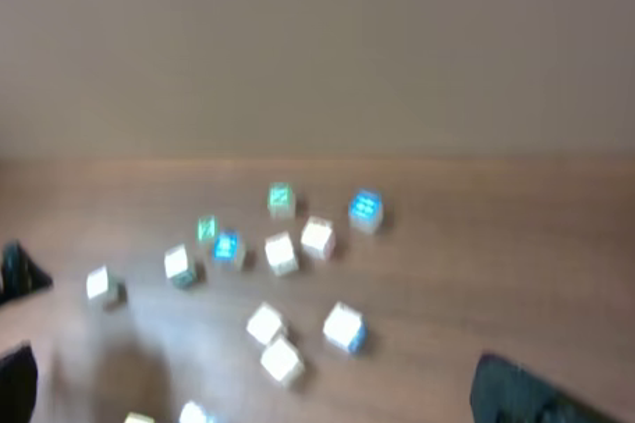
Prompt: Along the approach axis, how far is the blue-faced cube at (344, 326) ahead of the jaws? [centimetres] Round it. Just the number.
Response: 30

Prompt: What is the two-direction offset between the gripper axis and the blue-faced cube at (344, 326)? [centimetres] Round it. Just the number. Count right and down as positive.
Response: [9, 23]

